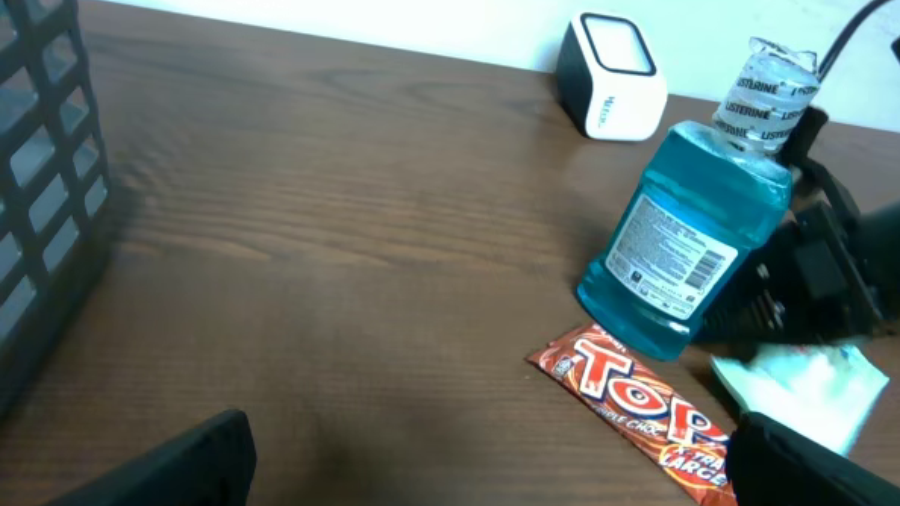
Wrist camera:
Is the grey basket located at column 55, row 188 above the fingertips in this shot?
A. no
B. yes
B. yes

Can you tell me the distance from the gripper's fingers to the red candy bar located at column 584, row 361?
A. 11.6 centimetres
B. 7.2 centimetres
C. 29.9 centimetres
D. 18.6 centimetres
D. 18.6 centimetres

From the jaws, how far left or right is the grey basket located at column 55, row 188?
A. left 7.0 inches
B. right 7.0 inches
A. left 7.0 inches

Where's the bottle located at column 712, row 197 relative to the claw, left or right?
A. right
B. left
A. right

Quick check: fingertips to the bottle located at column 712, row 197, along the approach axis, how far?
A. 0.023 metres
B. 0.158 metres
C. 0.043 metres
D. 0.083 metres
B. 0.158 metres

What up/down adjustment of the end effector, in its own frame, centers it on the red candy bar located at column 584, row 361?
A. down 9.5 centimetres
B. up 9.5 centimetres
A. down 9.5 centimetres

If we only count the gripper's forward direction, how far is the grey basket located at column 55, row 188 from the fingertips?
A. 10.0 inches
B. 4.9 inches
B. 4.9 inches

